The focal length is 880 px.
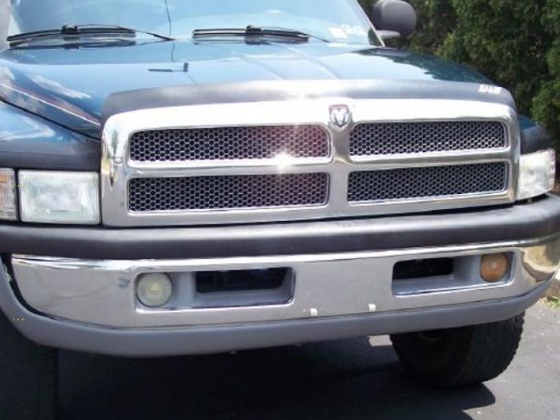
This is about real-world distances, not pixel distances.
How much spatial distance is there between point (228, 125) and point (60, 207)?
0.57m

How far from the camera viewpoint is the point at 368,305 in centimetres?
282

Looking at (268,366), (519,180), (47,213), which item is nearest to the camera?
(47,213)

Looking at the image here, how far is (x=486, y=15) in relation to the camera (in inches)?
307

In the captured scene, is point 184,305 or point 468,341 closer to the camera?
point 184,305

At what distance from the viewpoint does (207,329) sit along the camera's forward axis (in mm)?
2697

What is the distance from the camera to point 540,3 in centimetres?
743

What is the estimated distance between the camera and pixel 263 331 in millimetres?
2739

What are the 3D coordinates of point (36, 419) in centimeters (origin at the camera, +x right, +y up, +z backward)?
(-87, -75, -312)

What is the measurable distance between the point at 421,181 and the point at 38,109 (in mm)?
1324

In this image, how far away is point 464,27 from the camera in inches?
319

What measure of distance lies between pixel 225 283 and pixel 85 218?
49 cm

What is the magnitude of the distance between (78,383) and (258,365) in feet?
2.78

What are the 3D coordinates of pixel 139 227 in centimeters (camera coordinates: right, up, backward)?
(-43, -5, -268)

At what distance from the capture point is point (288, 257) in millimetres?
2696

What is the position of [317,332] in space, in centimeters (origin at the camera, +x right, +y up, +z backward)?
(12, -39, -280)

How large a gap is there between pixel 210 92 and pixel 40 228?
67 cm

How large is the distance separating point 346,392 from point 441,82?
152 cm

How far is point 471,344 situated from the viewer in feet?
12.1

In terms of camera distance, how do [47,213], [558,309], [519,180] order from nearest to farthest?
[47,213] < [519,180] < [558,309]

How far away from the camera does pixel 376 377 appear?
4.10 meters

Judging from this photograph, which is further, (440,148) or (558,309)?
(558,309)
